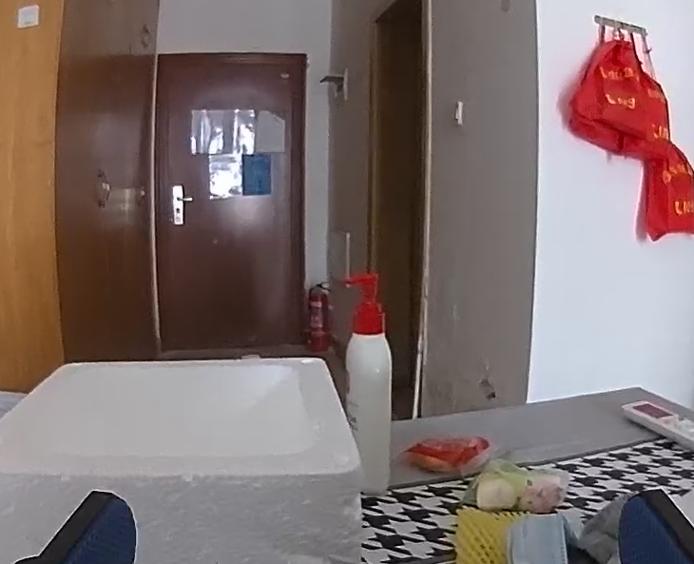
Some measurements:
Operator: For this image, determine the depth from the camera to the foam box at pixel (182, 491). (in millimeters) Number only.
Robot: 210
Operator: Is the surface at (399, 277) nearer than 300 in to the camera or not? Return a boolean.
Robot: true
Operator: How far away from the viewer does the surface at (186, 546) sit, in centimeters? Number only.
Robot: 21.3
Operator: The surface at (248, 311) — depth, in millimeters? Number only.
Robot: 4027
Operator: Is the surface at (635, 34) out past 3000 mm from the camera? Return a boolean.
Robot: false
